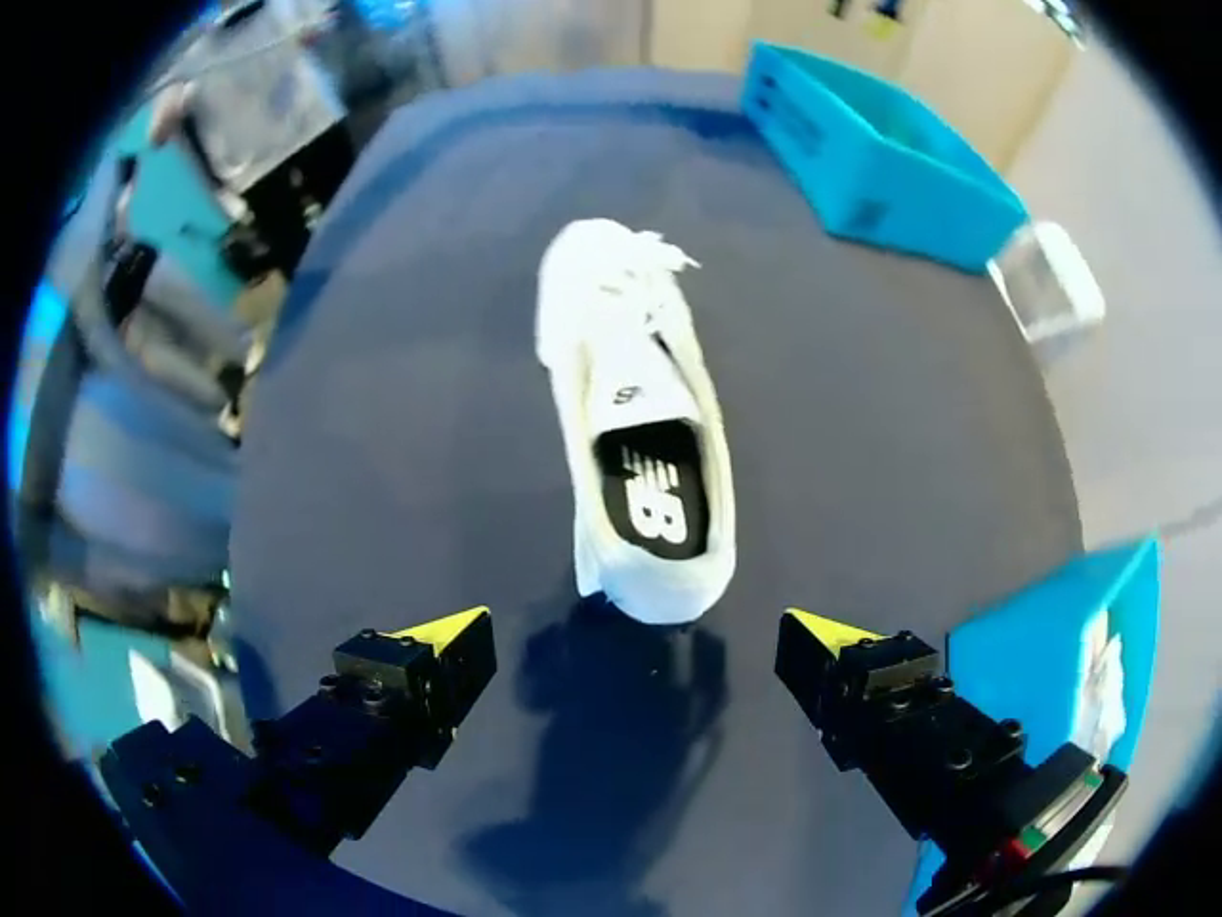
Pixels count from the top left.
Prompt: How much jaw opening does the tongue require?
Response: 0.044 meters

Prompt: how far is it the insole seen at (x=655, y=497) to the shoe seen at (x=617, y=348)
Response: 0.085 meters

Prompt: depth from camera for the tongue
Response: 0.183 meters

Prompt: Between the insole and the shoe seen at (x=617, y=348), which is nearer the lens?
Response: The shoe

